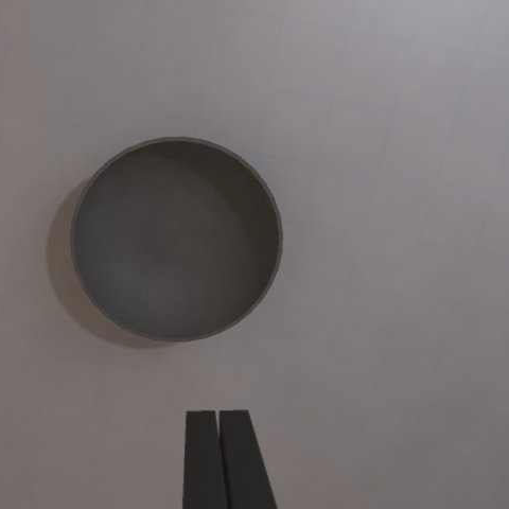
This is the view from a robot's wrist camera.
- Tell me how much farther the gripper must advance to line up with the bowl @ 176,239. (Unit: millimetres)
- The approach depth from the fingertips to the bowl @ 176,239 is about 289 millimetres.
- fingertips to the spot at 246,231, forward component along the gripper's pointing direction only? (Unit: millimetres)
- Along the tool axis, the spot at 246,231 sits beyond the tool tip by 281 millimetres.
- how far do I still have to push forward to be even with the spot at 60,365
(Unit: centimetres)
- In the gripper's forward direction, the gap from the tips to the spot at 60,365 measures 28.8 centimetres.
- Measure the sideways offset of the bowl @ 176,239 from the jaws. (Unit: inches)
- Taken left-right from the claw, the bowl @ 176,239 is located 0.4 inches left.
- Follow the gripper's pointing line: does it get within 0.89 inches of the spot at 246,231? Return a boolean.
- False
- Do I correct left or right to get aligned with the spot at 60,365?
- Compared with the jaws, the spot at 60,365 is off to the left.
